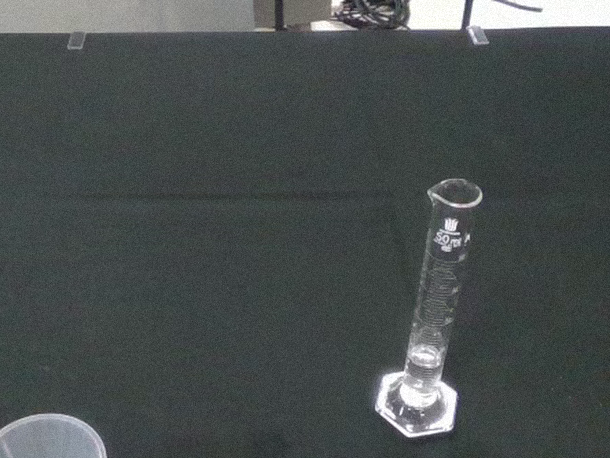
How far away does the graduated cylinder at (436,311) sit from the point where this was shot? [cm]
54.2 cm
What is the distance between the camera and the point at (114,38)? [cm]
102.5 cm
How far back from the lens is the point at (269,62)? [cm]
99.6 cm
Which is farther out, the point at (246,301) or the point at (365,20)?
the point at (365,20)
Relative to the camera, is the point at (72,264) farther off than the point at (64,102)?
nope
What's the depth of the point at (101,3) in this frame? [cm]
209.3 cm
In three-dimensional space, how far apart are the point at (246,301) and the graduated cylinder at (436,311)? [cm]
20.0 cm
